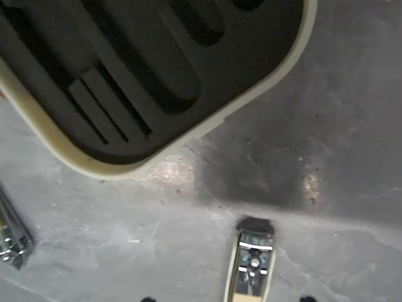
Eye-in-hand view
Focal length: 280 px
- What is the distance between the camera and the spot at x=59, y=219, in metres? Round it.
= 0.14
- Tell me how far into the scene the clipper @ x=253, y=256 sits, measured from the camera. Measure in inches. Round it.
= 5
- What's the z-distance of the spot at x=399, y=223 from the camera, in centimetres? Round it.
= 12
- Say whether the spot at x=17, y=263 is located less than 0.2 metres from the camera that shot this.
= Yep.
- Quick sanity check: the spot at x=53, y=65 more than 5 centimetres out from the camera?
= Yep.
